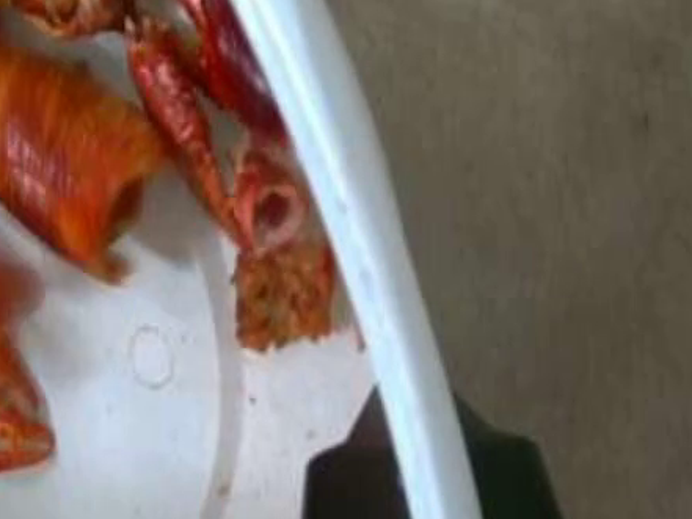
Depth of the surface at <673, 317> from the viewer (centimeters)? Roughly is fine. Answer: 70 cm
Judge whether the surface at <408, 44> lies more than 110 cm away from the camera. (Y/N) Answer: N
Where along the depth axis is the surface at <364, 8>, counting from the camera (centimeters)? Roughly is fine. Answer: 74 cm
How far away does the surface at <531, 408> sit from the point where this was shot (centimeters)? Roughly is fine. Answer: 75 cm
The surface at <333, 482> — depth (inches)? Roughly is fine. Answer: 4 in
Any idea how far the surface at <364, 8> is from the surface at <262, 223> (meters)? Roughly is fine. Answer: 0.60 m
